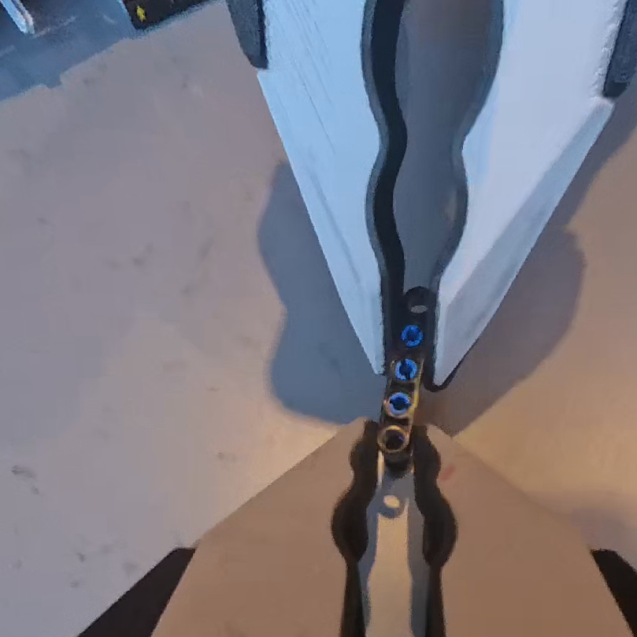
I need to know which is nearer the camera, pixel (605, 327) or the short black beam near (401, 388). short black beam near (401, 388)
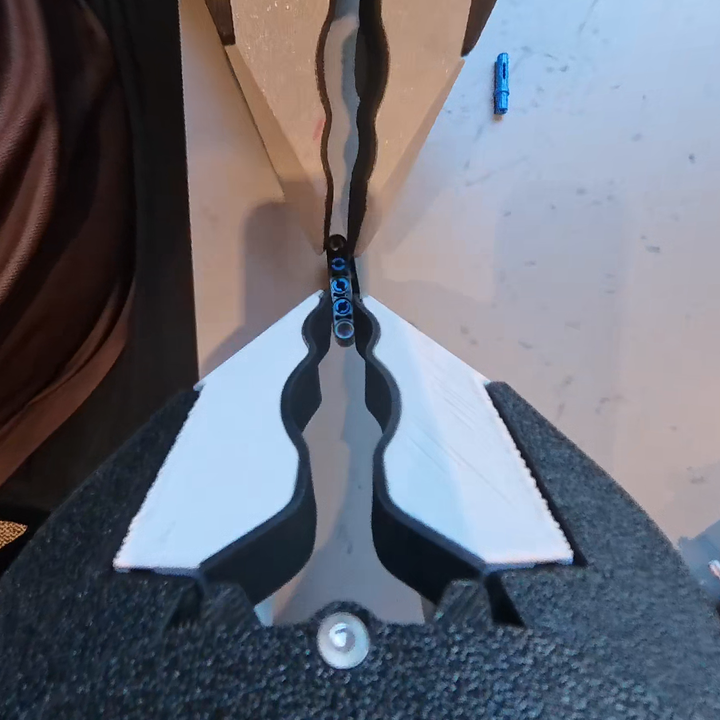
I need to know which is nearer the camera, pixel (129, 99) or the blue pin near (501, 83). blue pin near (501, 83)
